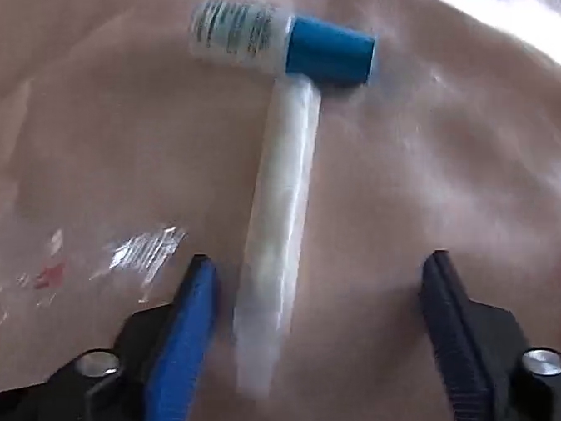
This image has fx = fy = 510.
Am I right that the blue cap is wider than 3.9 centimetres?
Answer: No.
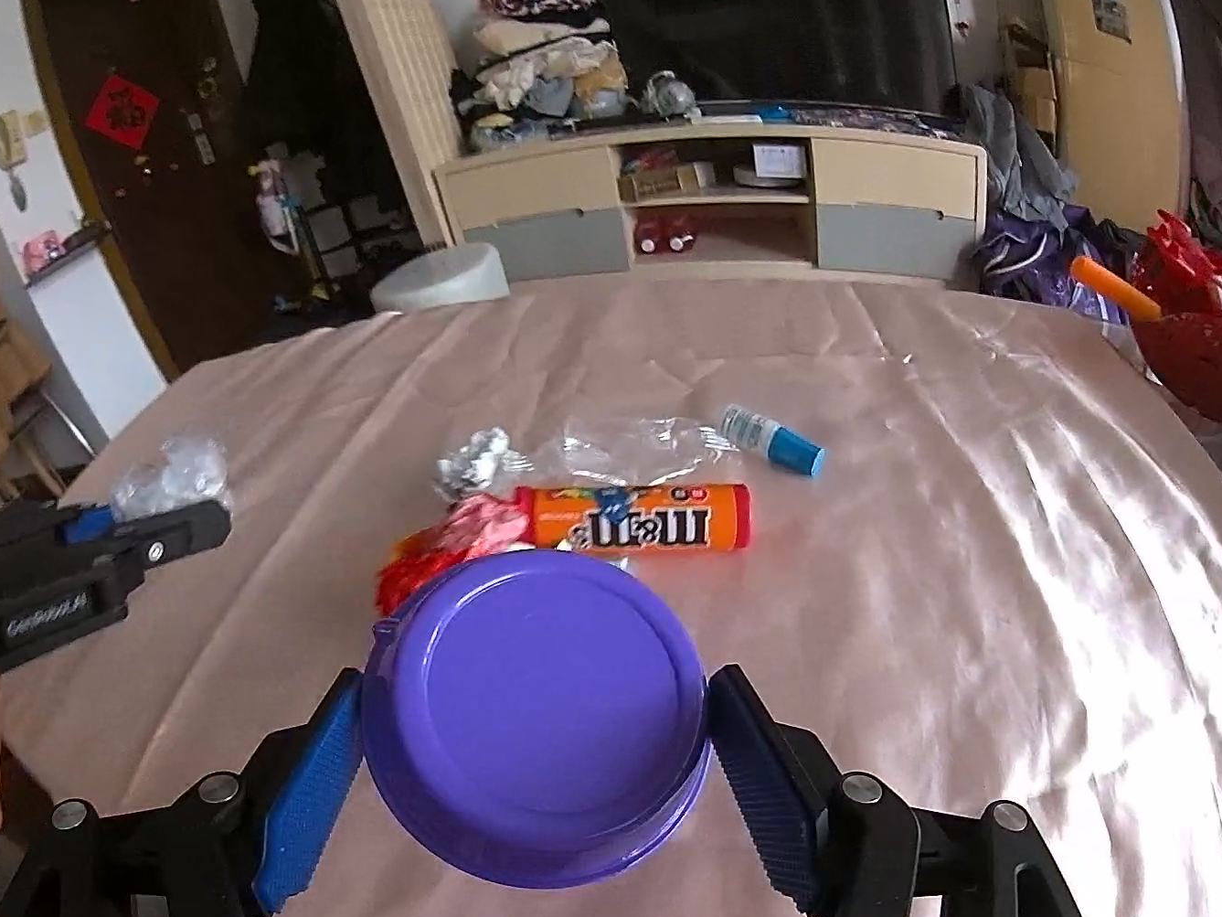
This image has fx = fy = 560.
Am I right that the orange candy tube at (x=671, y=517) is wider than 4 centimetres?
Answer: No.
